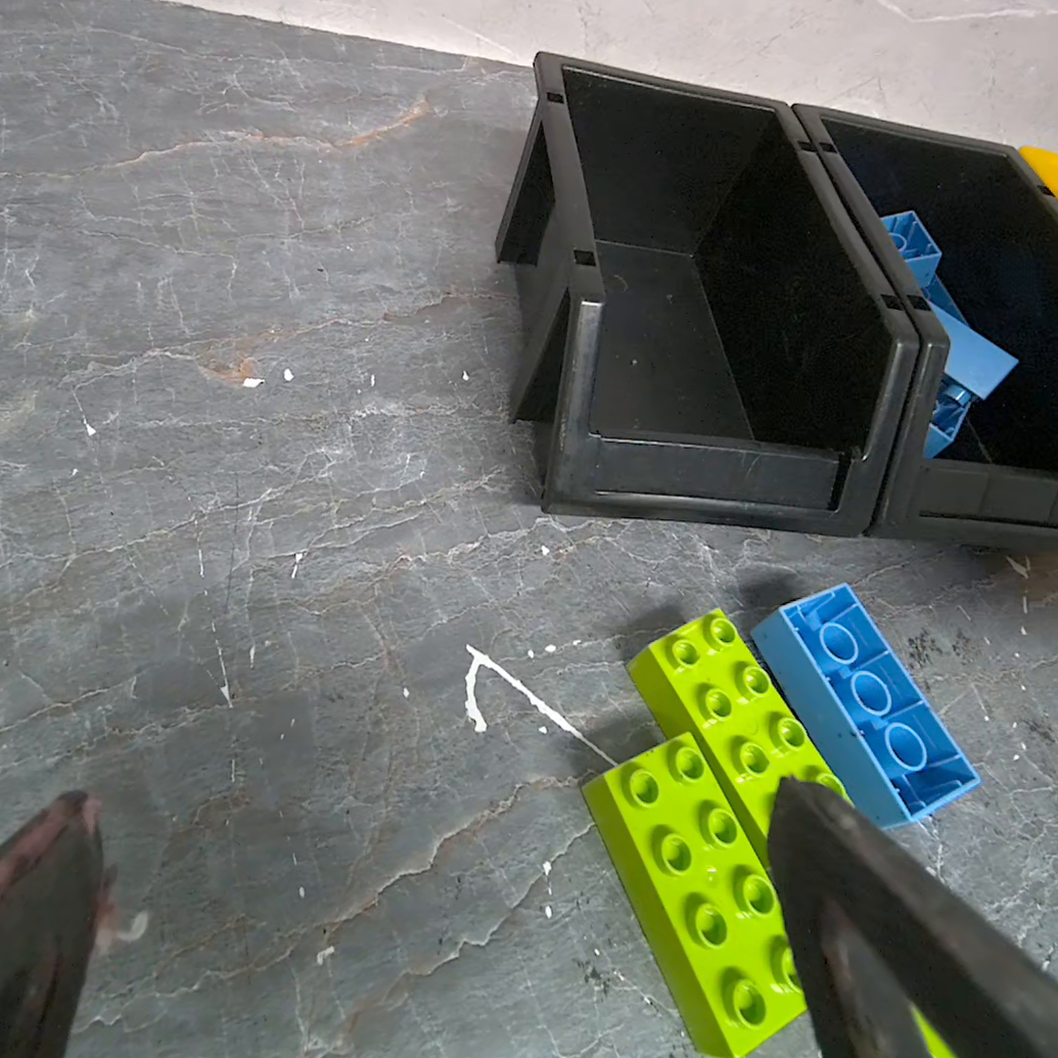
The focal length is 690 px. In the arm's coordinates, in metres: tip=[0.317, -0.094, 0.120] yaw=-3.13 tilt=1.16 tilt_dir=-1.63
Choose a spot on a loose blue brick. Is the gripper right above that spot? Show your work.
Loose blue brick: at (866, 706)
Where the gripper would land: (367, 944)
Offset right in the image ≈ 0.151 m
Offset up in the image ≈ 0.057 m
Image right, in the arm's axes = (cos(yaw), sin(yaw)) = (cos(-3.13), sin(-3.13)) = (-1.000, -0.012)
Image up, in the arm's axes = (-sin(yaw), cos(yaw)) = (0.012, -1.000)
Move = offset right × image right + offset up × image up = 0.151 × (-1.000, -0.012) + 0.057 × (0.012, -1.000) = (-0.150, -0.059) m
Target = tip + move = (0.317, -0.094) + (-0.150, -0.059) = (0.167, -0.153) m
Length of the move = √((-0.150)² + (-0.059)²) = 0.161 m
Lined up (within 0.02 m)? 0.161 ≥ 0.02, so no
